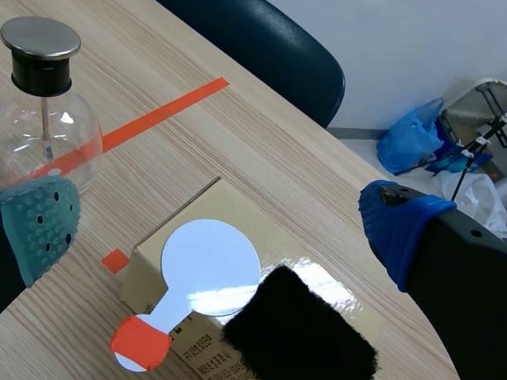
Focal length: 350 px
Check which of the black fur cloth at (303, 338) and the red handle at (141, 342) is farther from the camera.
The black fur cloth.
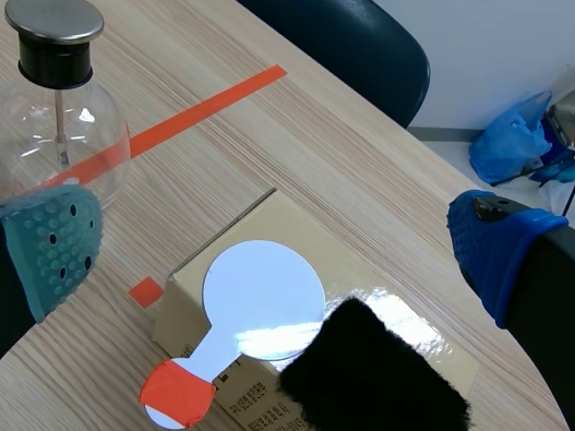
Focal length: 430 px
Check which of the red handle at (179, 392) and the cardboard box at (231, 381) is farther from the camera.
The cardboard box.
